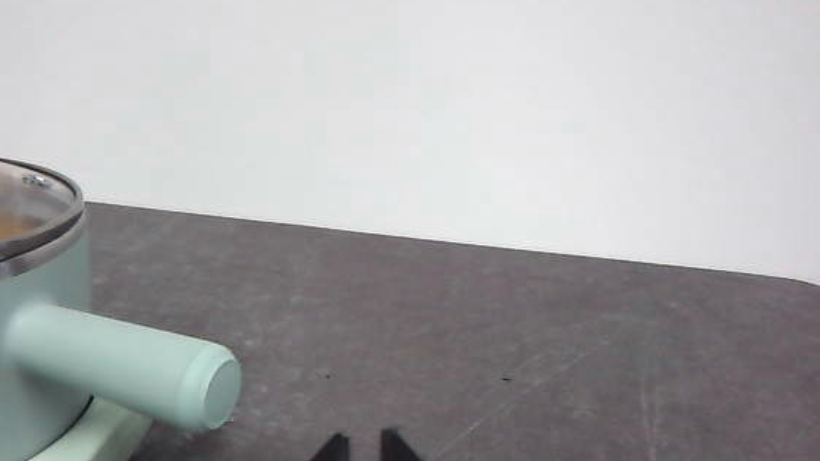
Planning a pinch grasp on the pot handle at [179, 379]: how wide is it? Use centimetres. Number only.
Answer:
2.7
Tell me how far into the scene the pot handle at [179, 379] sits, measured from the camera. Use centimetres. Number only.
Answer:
21.7
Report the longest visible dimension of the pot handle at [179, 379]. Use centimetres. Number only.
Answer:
8.7
